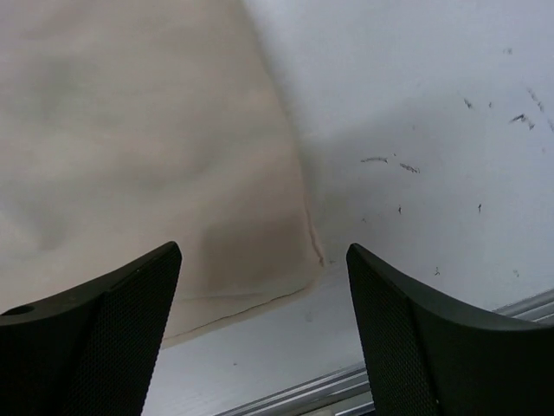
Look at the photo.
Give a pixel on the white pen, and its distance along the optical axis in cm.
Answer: There isn't a white pen in this view.
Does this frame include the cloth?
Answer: Yes
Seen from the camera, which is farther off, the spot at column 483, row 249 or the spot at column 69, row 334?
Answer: The spot at column 483, row 249
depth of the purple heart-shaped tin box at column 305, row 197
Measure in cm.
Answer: I can't tell, because I don't see any purple heart-shaped tin box.
